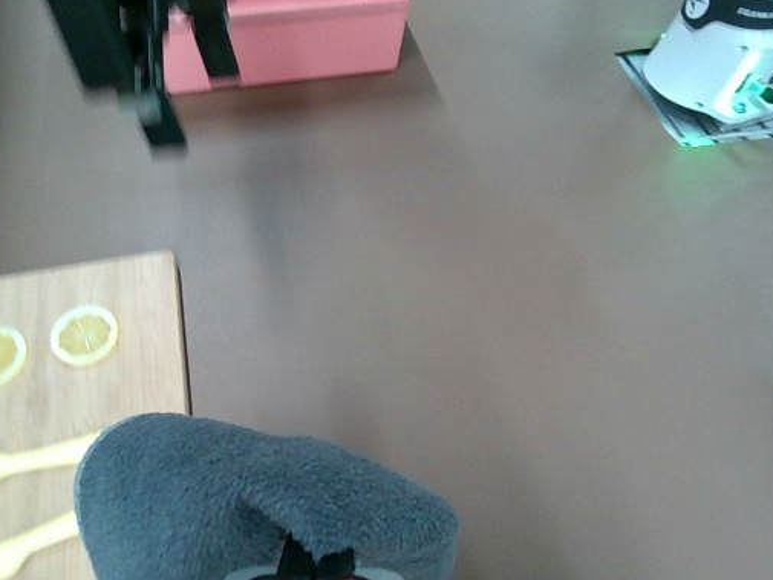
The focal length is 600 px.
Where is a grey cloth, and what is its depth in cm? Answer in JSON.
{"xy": [187, 499], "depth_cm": 15.3}
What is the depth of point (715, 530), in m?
0.486
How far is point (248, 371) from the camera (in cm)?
55.8
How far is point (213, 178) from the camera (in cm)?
70.1
